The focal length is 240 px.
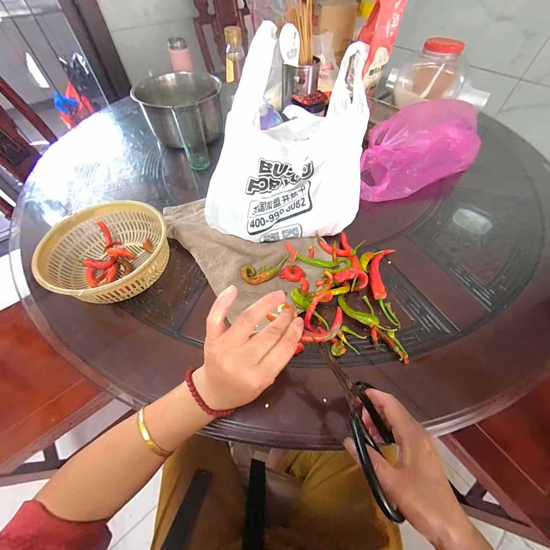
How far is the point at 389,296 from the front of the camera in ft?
1.411

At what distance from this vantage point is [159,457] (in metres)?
0.250

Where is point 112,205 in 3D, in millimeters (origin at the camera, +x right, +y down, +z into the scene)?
(-301, -129, 449)

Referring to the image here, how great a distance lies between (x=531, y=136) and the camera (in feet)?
3.101

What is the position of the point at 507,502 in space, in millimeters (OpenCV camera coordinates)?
(507, 496, 530)

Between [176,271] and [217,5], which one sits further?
[217,5]

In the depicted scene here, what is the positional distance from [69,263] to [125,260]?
9.0cm

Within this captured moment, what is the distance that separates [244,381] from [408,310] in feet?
1.075

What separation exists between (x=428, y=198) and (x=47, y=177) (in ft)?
3.005

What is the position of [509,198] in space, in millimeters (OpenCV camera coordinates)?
(545, -179, 564)

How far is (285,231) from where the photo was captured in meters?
0.446

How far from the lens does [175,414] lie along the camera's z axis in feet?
0.797

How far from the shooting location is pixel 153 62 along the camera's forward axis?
5.172 ft

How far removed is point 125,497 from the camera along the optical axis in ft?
0.797

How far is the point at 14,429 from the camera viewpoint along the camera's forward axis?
60.0cm

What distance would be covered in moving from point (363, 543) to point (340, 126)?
0.647 m

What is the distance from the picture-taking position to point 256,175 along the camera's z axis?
14.79 inches

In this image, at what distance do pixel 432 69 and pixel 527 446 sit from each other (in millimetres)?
1040

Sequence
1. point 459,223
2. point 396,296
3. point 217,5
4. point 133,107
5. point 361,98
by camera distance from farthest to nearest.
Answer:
point 217,5 > point 133,107 > point 459,223 > point 396,296 > point 361,98

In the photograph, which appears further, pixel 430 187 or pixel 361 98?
pixel 430 187

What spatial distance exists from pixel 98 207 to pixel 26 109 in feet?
3.994

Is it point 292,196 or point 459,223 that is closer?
point 292,196

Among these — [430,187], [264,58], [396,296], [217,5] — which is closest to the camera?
[264,58]
